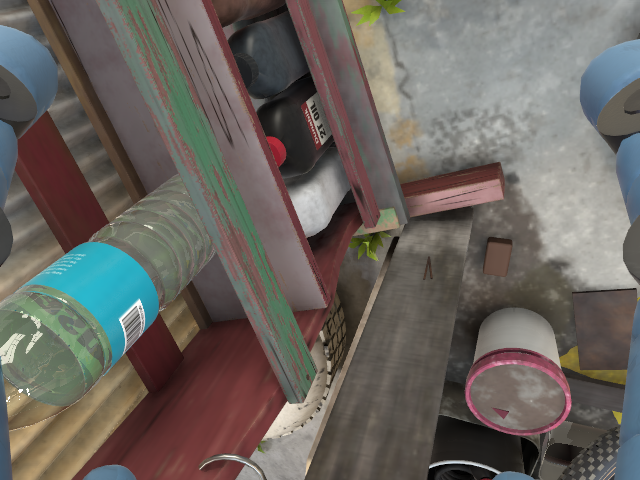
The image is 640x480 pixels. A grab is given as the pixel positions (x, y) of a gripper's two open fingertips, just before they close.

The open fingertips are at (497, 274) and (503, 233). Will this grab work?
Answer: Yes

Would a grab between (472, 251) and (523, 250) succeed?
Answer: Yes

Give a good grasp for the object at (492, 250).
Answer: [[479, 252], [515, 257]]

